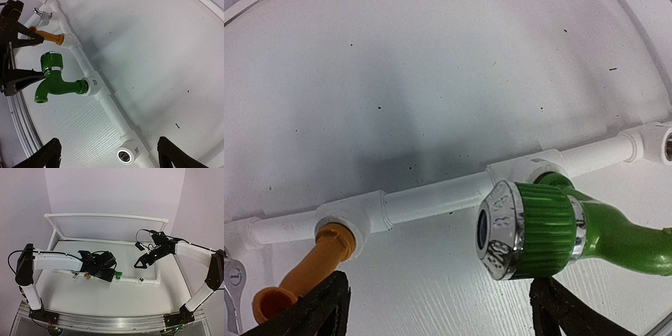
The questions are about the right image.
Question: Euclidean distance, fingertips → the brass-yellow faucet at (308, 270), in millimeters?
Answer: approx 73 mm

